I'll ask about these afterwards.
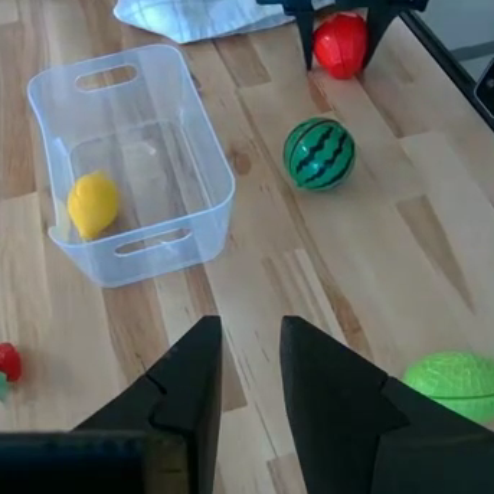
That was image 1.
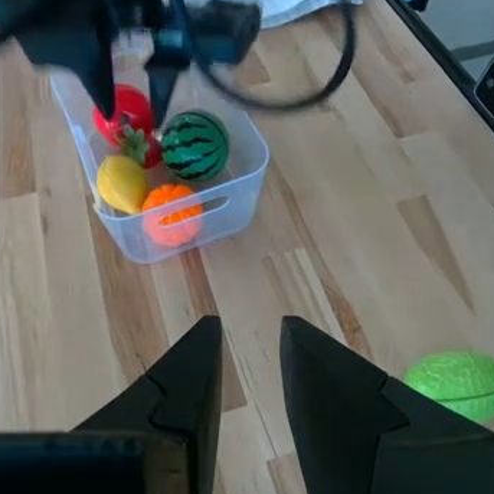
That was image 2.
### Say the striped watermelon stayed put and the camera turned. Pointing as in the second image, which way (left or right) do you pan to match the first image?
Left

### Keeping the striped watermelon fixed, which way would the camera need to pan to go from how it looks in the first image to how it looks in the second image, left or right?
Right

